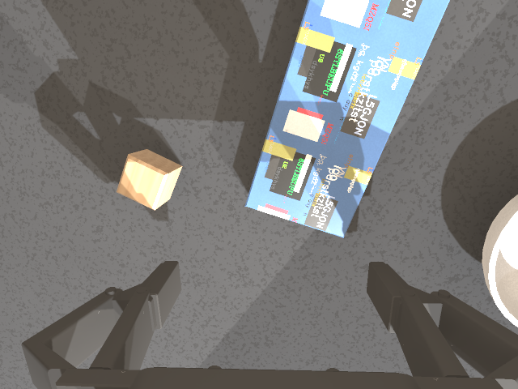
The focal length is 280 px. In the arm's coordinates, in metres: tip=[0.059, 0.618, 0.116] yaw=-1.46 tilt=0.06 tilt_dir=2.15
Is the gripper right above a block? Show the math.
Block: at (148, 178)
Spot straight below the gripper: (274, 250)
Offset right in the picture ≈ -0.070 m
Offset up in the picture ≈ 0.056 m
Picture right, in the arm's axes = (cos(yaw), sin(yaw)) = (cos(-1.46), sin(-1.46)) = (0.111, -0.994)
Picture up, in the arm's axes = (-sin(yaw), cos(yaw)) = (0.994, 0.111)
Move = offset right · picture right + offset up · picture up = -0.070 · (0.111, -0.994) + 0.056 · (0.994, 0.111) = (0.048, 0.076) m
Target = tip + move = (0.059, 0.618) + (0.048, 0.076) = (0.107, 0.694) m
Distance to move = √(0.048² + 0.076²) = 0.090 m
Lined up (within 0.02 m)? 0.090 ≥ 0.02, so no
